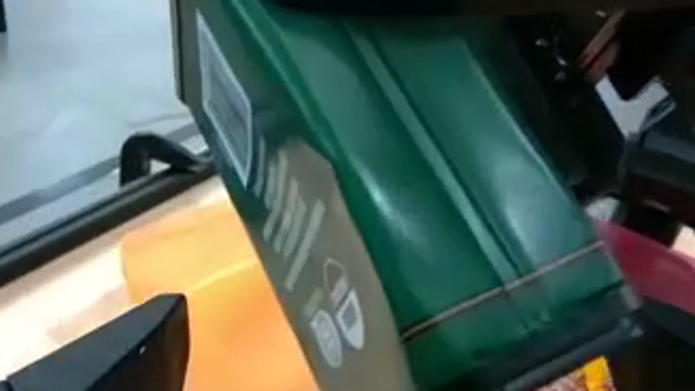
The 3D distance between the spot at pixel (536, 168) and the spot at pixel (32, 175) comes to 2.150 m.
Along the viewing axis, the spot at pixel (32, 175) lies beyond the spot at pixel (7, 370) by 1.580 m.
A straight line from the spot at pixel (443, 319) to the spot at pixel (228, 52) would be 0.048 m long.
